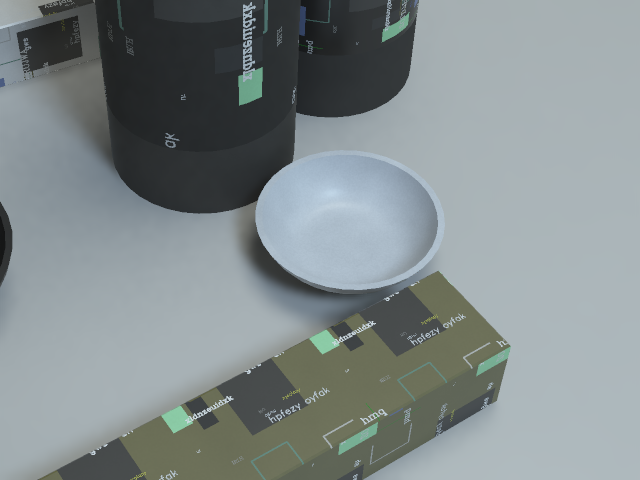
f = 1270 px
How far does the bowl at column 349, row 221 lie from the point of view of this shot? 579 mm
Camera-to-spot at column 503, row 67 range? 663 mm
How much distance separates the camera from the spot at column 551, row 442? 509 mm
Please determine whether the spot at column 153, row 381 is closer to the camera than the spot at column 95, row 52. yes
